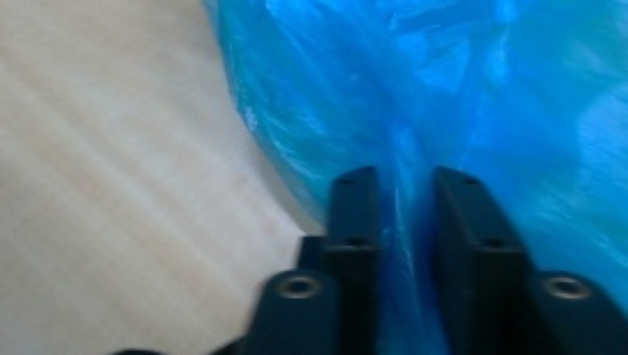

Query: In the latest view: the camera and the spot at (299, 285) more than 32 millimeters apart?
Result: yep
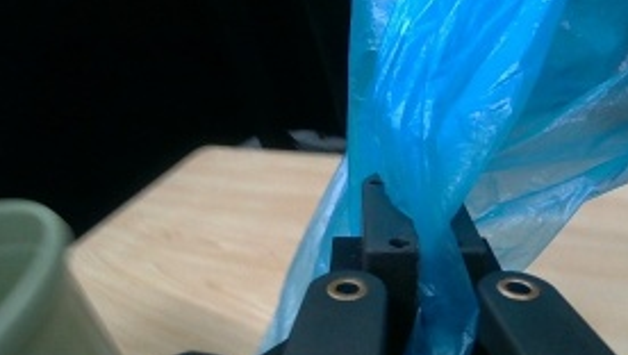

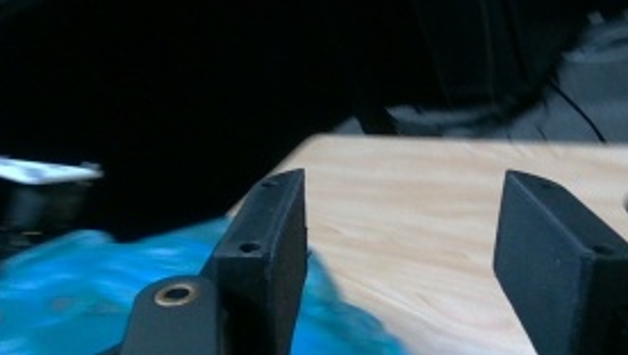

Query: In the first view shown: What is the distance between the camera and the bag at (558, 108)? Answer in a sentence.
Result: Along the camera's viewing axis, the bag at (558, 108) is 109 millimeters out.
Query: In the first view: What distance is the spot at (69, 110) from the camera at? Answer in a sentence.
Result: The spot at (69, 110) lies at roughly 143 millimeters from the camera.
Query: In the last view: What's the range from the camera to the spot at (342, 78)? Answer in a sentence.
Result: The spot at (342, 78) appears at a camera distance of 1690 millimeters.
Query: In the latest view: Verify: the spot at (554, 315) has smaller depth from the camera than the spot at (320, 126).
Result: yep
